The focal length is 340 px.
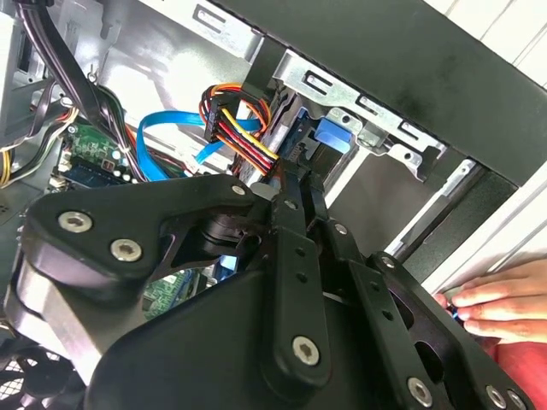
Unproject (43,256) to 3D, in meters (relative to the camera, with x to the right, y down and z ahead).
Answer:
(-0.045, 0.011, 0.066)

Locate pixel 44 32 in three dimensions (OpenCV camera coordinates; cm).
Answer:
(-11.0, -8.2, 16.1)

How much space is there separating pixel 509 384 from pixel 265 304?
0.067 meters

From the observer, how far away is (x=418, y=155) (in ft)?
0.523

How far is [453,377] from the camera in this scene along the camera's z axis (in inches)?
3.45

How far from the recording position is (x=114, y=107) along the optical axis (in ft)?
0.778

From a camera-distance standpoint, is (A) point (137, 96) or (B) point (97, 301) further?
(A) point (137, 96)

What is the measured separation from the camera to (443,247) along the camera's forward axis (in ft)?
0.553

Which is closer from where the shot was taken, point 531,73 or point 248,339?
point 248,339

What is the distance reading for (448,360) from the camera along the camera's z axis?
0.093m

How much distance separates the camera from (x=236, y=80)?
0.974ft

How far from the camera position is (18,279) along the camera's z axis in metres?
0.074

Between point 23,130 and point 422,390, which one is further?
point 23,130

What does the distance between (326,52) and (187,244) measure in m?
0.086

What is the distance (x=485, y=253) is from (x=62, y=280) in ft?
1.435

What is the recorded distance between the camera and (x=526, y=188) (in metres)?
0.349

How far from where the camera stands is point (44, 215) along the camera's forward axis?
68 mm

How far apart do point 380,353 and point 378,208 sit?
0.167m

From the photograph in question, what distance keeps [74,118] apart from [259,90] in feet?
0.727

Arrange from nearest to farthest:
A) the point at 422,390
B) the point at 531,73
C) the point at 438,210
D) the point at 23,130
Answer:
the point at 422,390 < the point at 438,210 < the point at 23,130 < the point at 531,73

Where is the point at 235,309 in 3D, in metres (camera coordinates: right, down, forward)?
(-0.008, 0.024, 0.075)

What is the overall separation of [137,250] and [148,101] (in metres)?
0.269

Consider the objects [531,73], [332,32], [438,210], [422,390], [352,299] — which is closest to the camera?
[422,390]
